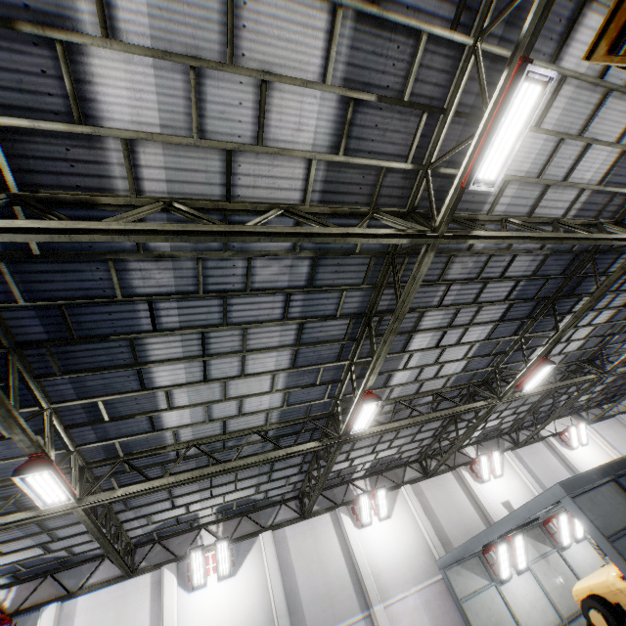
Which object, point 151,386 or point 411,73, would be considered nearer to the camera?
point 411,73

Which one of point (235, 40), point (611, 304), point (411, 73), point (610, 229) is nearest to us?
point (235, 40)

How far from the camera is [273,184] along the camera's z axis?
5469 millimetres

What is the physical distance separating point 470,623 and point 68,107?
61.9ft

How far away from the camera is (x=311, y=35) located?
14.2ft

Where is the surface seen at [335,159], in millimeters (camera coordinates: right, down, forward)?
(385, -2675, 5469)

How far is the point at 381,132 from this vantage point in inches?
216

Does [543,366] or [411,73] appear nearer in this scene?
[411,73]

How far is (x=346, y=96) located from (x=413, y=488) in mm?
18937

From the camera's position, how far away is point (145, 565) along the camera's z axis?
13070 millimetres

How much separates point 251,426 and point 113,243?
287 inches

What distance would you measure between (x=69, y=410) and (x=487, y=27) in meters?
10.9

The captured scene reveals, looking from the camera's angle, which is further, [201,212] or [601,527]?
[601,527]

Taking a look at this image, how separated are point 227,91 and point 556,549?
21.4 meters

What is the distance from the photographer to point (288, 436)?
37.8 ft

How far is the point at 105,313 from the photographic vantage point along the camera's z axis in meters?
6.02

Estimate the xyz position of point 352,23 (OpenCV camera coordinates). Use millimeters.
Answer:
(555, -4047, 4383)

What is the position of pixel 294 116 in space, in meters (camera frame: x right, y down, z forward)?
(-0.28, -3.07, 4.90)

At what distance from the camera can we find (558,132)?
21.8 feet

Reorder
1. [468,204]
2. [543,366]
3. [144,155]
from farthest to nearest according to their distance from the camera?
1. [543,366]
2. [468,204]
3. [144,155]

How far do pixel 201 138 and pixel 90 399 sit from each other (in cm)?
630

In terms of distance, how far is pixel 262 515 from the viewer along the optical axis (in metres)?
15.2

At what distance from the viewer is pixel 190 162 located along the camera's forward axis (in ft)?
15.9
